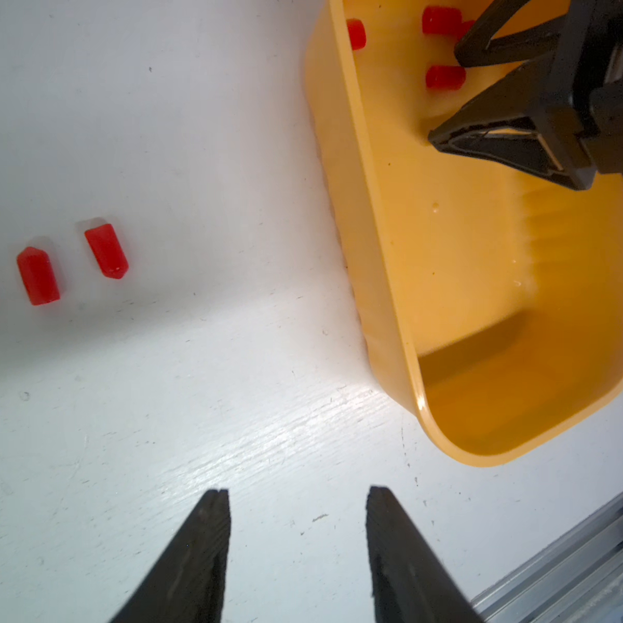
claw tip to the box @ 473,260 distance: 20 centimetres
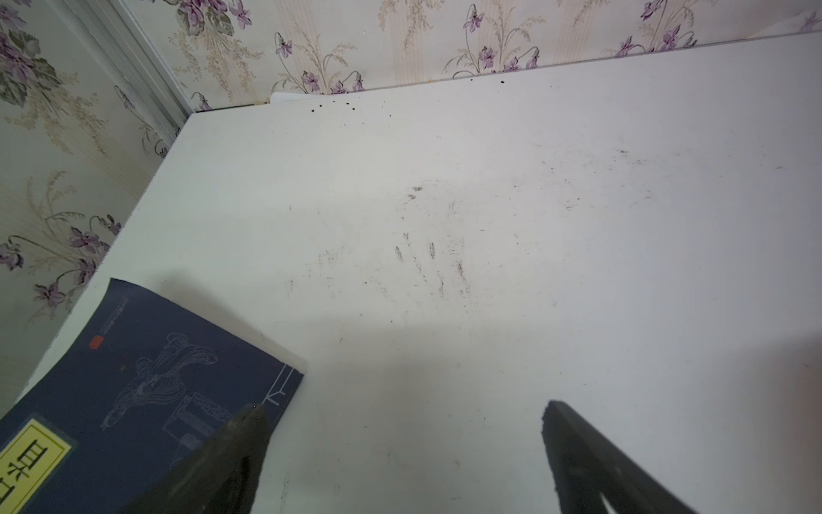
claw tip to the dark navy booklet @ 146,382 distance: 18 centimetres
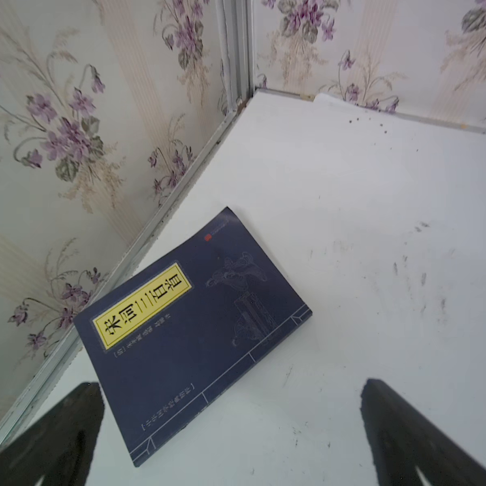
claw tip to the navy booklet distance: 16 centimetres
